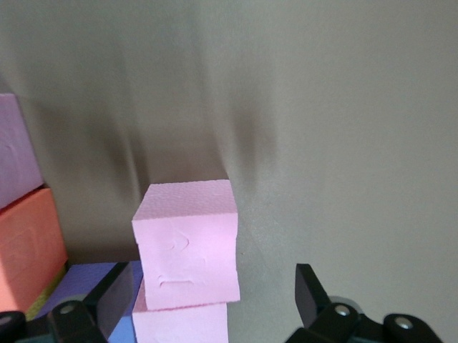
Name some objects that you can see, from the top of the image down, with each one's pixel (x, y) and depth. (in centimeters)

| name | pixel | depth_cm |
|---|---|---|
| pink foam block | [20, 174] | 17.8 |
| pink foam block | [185, 234] | 15.4 |
| orange foam block | [33, 251] | 17.8 |
| blue foam block | [80, 279] | 20.4 |
| yellow foam block | [32, 311] | 17.5 |
| pink foam block | [207, 324] | 17.3 |

